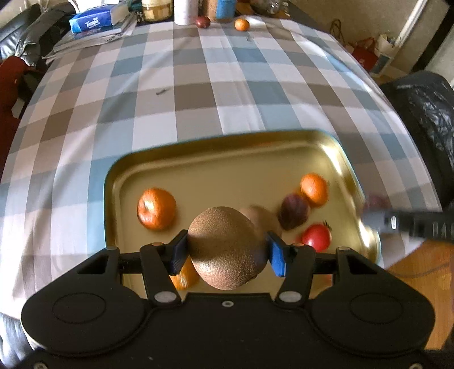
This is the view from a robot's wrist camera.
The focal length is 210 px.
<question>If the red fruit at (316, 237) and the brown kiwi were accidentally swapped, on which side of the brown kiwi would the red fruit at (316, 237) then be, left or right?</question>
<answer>Left.</answer>
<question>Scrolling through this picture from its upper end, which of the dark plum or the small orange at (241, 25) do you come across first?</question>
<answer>The small orange.</answer>
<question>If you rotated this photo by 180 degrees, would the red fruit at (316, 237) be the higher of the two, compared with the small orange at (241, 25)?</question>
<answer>Yes.</answer>
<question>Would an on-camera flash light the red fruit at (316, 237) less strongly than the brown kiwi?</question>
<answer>Yes.</answer>
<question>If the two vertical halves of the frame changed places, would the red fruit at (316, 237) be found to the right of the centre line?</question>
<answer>No.</answer>
